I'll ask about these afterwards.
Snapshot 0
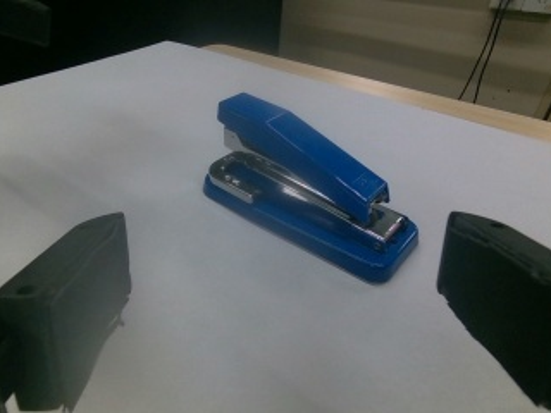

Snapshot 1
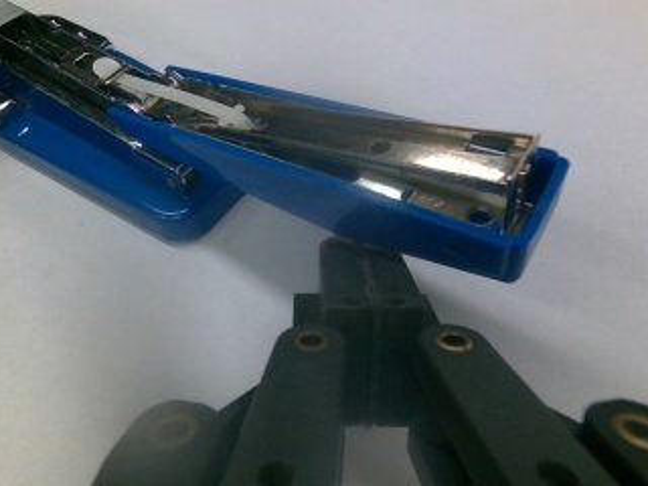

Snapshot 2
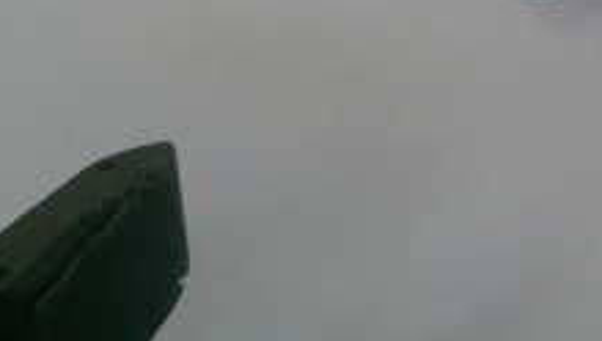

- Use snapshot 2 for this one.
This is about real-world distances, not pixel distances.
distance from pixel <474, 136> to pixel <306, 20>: 0.095 metres
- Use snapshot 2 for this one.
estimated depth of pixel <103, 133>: 0.218 metres
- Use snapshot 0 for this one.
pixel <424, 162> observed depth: 0.284 metres
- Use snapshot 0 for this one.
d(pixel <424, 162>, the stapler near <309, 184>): 0.120 metres
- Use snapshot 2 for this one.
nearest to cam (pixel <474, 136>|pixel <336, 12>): Pixel <474, 136>
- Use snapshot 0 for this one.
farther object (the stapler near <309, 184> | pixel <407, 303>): The stapler near <309, 184>
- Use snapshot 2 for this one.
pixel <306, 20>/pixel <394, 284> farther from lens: Pixel <306, 20>
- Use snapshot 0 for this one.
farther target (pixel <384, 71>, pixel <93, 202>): Pixel <384, 71>
